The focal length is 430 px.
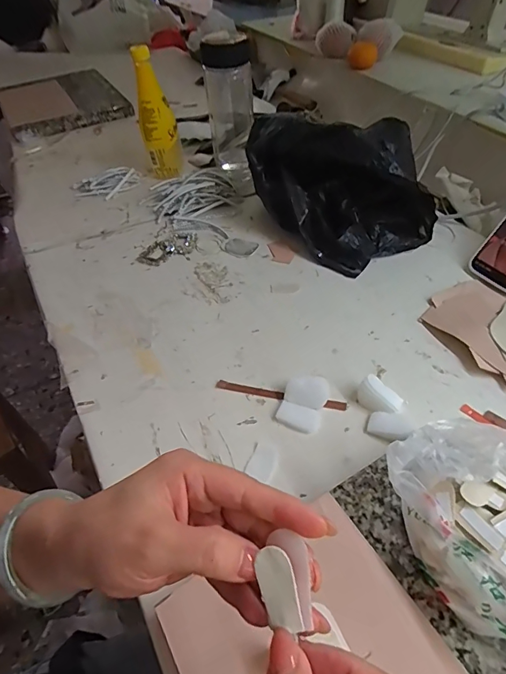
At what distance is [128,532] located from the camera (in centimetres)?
20.8

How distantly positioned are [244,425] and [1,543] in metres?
0.233

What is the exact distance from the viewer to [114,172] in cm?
80.5

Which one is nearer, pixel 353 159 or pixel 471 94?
pixel 353 159

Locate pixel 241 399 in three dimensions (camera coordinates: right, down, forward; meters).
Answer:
(-0.012, 0.067, 0.462)

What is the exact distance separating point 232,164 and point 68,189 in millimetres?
316

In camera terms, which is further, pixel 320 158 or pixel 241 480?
pixel 320 158

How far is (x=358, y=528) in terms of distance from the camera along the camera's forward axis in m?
0.342

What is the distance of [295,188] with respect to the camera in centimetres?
60.3

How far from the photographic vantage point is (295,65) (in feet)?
3.941

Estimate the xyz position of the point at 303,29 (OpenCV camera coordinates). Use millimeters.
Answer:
(141, -857, 1203)

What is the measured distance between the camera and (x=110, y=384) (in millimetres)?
486

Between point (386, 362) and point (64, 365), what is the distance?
0.375m

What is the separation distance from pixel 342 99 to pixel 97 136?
0.590 meters

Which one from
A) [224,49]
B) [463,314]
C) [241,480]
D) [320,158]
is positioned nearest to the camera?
[241,480]

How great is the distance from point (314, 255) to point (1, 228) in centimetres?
194.3

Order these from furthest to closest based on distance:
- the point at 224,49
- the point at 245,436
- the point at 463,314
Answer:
the point at 224,49
the point at 463,314
the point at 245,436

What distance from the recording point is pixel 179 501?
0.223 m

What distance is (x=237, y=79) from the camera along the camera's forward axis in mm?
705

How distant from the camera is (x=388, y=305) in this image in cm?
55.5

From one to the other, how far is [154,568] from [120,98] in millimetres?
1349

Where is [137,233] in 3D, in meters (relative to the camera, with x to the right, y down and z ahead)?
(-0.187, -0.168, 0.700)

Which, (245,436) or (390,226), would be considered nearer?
(245,436)
